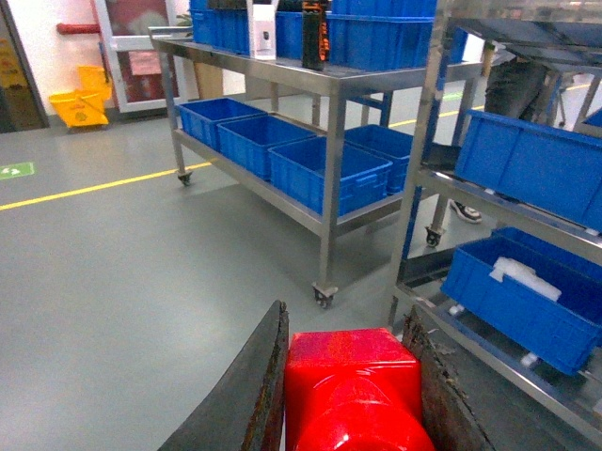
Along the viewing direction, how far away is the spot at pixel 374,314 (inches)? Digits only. 60.9
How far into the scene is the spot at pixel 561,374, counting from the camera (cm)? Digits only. 123.6
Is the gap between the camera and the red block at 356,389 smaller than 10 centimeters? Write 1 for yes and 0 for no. 1
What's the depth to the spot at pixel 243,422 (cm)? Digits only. 6.4
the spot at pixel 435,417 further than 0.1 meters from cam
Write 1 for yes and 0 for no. 0
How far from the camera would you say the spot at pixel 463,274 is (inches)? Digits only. 46.7
